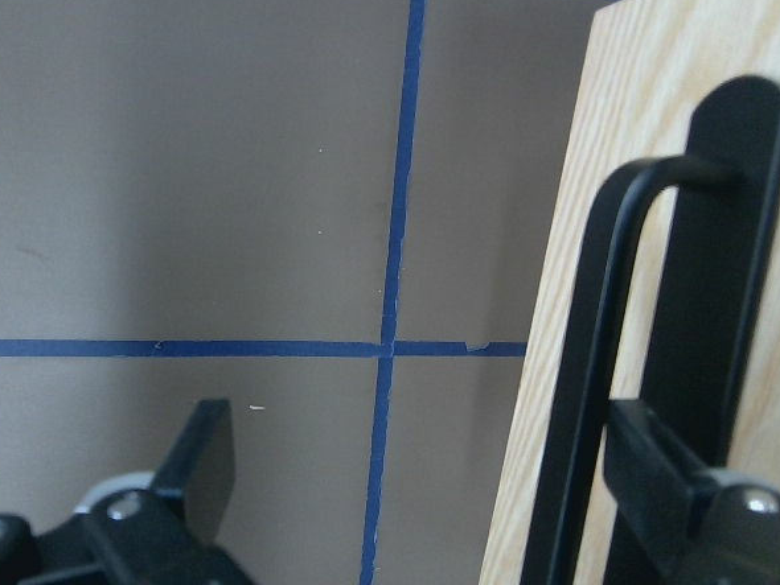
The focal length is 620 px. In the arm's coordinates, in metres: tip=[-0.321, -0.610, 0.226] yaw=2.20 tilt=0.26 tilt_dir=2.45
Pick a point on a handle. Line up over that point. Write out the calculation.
Handle: at (599, 387)
Spot straight below the gripper: (307, 278)
Offset right in the picture ≈ 0.034 m
Offset up in the picture ≈ 0.013 m (as if seen from straight overhead; perspective puts the point's pixel below the landing spot)
Picture right, in the arm's axes = (cos(yaw), sin(yaw)) = (cos(2.20), sin(2.20)) = (-0.589, 0.808)
Picture up, in the arm's axes = (-sin(yaw), cos(yaw)) = (-0.808, -0.589)
Move = offset right × picture right + offset up × picture up = 0.034 × (-0.589, 0.808) + 0.013 × (-0.808, -0.589) = (-0.031, 0.020) m
Goal = tip + move = (-0.321, -0.610) + (-0.031, 0.020) = (-0.352, -0.590) m
Length of the move = √((-0.031)² + 0.020²) = 0.037 m
Lined up before the move (within 0.02 m)? 0.037 ≥ 0.02, so no
